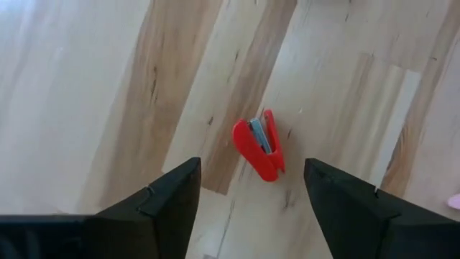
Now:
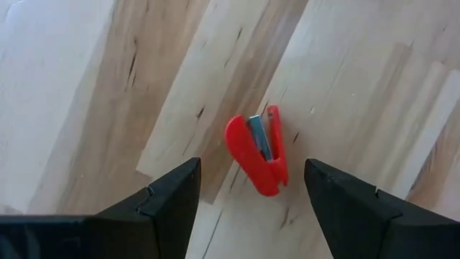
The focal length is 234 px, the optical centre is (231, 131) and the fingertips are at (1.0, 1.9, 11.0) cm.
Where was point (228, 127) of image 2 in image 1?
[234, 130]
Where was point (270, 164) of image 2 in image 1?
[270, 156]
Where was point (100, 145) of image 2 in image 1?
[131, 153]
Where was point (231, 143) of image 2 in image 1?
[237, 142]
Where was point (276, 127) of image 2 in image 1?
[271, 126]
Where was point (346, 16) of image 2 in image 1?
[320, 34]
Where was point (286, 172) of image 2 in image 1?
[283, 161]
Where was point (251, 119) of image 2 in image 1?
[251, 122]
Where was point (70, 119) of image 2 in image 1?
[106, 134]
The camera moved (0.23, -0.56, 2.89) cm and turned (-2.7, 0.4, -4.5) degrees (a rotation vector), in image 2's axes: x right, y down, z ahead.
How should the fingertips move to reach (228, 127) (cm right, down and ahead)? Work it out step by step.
Same point in image 1: (234, 130)
Lens distortion: small
Corrected for the turn = (234, 130) rotated by (2.7, -0.4, 4.5) degrees = (233, 119)
Parallax in y = 119 − 127 = -8 px, too small to triangulate
Estimated depth ≈ 10.3 cm
Right of the camera = (x − centre x) × depth ÷ focal length = (228 − 231) × 10.3 ÷ 234 = -0.1 cm
Down from the camera = (y − centre y) × depth ÷ focal length = (127 − 131) × 10.3 ÷ 234 = -0.2 cm
Offset = (right, down, depth) − fingertips = (-0.1, -0.2, 10.3) − (1.0, 1.9, 11.0) = (-1.1, -2.1, -0.7) cm
Is that point where the fingertips would close? no
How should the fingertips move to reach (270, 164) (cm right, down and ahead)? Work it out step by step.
Same point in image 1: (270, 156)
Lens distortion: small
Corrected for the turn = (270, 156) rotated by (2.7, -0.4, 4.5) degrees = (267, 148)
Parallax in y = 148 − 164 = -16 px
Pixels from centre = 148 − 131 = 17 px
Depth = (focal length × move down − pixels from centre × move ahead) ÷ parallax = (234 × (-0.56) − 17 × 2.89) ÷ (-16) = (-131.04 − 49.13) ÷ (-16) = -180.17 ÷ (-16) = 11.3 cm
Right of the camera = (x − centre x) × depth ÷ focal length = (270 − 231) × 11.3 ÷ 234 = 1.9 cm
Down from the camera = (y − centre y) × depth ÷ focal length = (164 − 131) × 11.3 ÷ 234 = 1.6 cm
Offset = (right, down, depth) − fingertips = (1.9, 1.6, 11.3) − (1.0, 1.9, 11.0) = (0.9, -0.3, 0.3) cm
Is that point where the fingertips would close? yes
